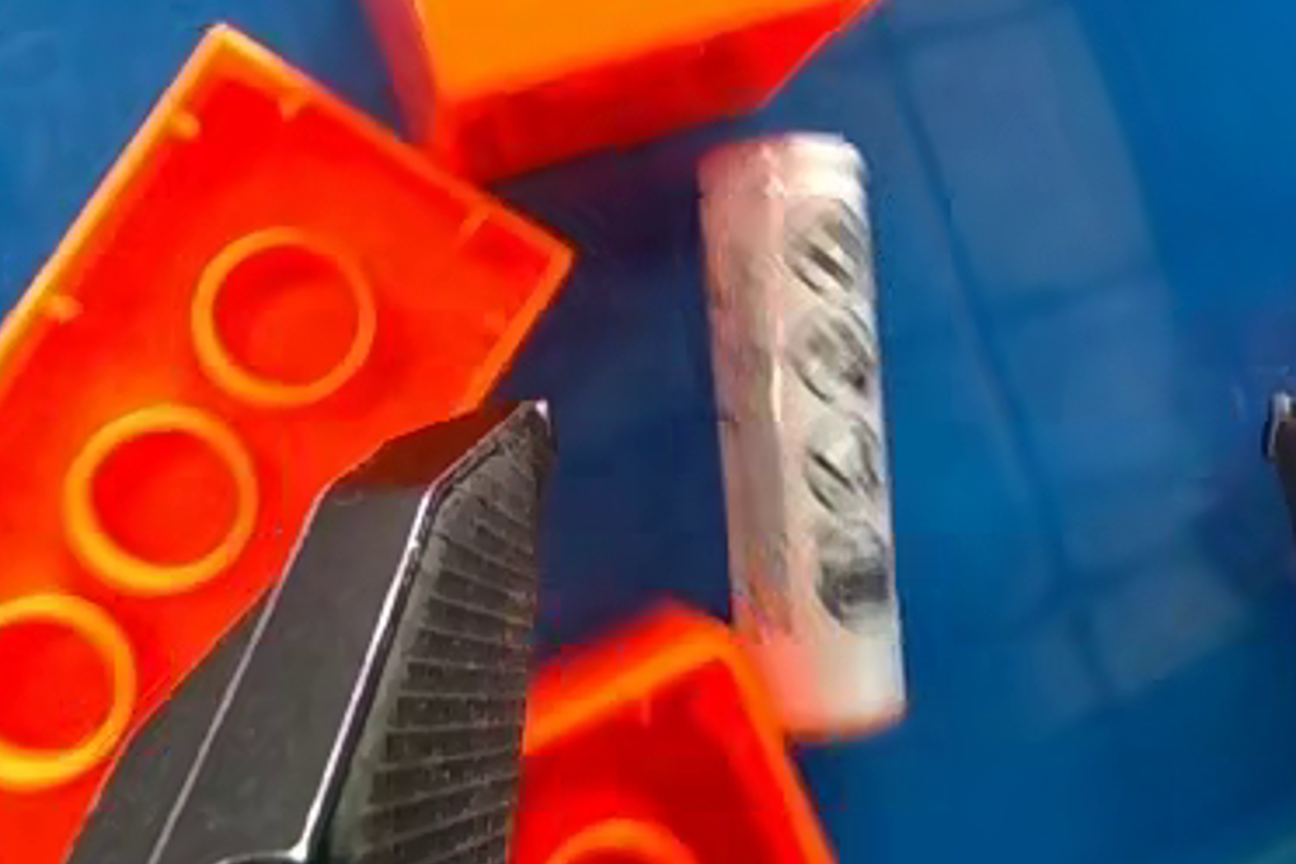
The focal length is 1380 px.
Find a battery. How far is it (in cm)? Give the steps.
Location: (778, 200)
Opposite edges: (779, 139), (826, 733)
Size in the image = sqrt((826 - 779)^2 + (733 - 139)^2) = 596 px
Actual size ≈ 4.9 cm
Distance = focal length * actual size / size in the image = 1380 * 4.9 / 596 = 11.3 cm
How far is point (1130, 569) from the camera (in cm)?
13.4
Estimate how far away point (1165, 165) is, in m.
0.140
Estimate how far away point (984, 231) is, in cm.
13.4
